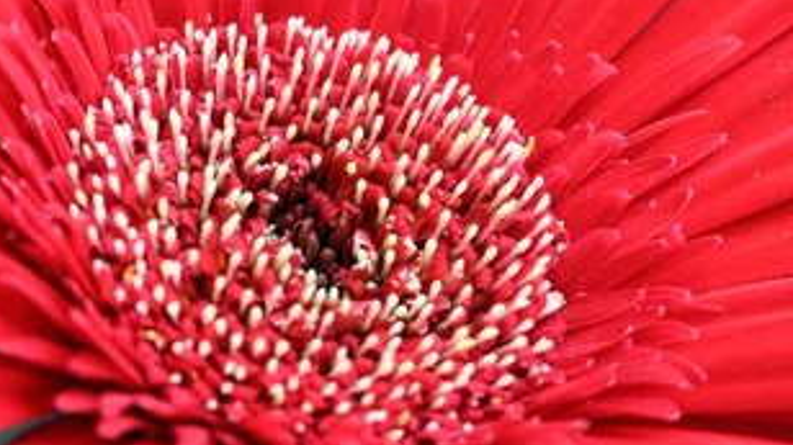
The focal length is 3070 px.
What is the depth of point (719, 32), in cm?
17.5
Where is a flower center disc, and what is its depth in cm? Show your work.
Location: (317, 230)
Opposite edges: (86, 127), (554, 343)
Size in pixels = sqrt((554 - 86)**2 + (343 - 127)**2) = 515 px
Real size ~ 3.0 cm
Distance from the camera = focal length * real size / size in pixels = 3070 * 3.0 / 515 = 17.9 cm
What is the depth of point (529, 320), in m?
0.175
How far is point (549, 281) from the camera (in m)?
0.179
